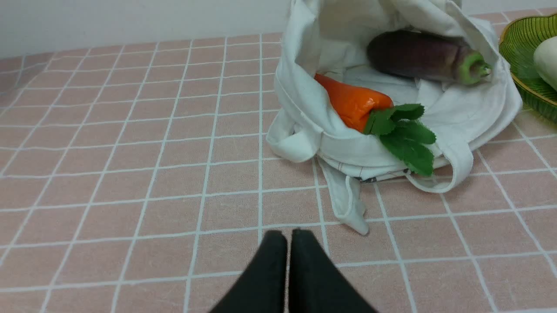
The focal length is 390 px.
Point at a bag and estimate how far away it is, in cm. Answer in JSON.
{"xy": [456, 113], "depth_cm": 35.0}
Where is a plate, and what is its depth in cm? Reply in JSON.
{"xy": [518, 39], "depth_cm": 42.9}
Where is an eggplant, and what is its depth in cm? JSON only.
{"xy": [413, 54], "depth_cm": 38.7}
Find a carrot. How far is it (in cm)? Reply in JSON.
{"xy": [352, 102], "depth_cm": 31.2}
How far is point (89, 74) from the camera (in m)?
0.493
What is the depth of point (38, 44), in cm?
53.9
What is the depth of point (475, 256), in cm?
26.6
